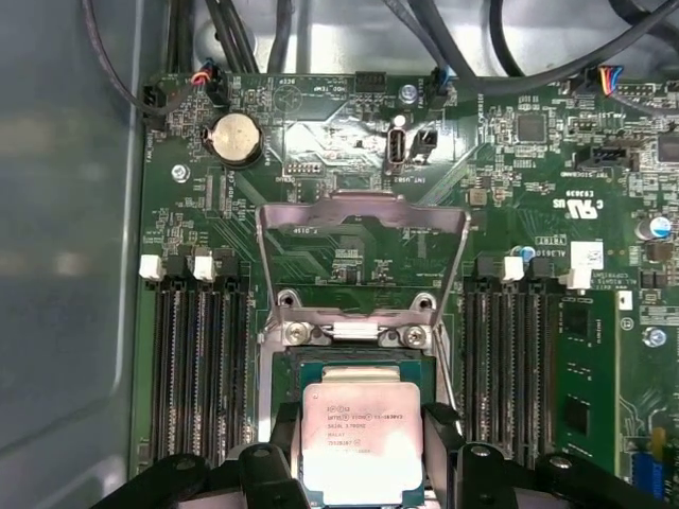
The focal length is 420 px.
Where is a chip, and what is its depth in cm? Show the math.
Location: (532, 124)
Edges: (517, 128), (545, 128)
Size in the image = 545 - 517 = 28 px
True size ≈ 1.2 cm
Distance from the camera = focal length * true size / size in the image = 420 * 1.2 / 28 = 18.0 cm
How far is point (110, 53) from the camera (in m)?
0.156
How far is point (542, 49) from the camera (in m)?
0.191
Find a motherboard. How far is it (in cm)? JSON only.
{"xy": [557, 177], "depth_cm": 17.3}
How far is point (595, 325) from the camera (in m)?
0.143
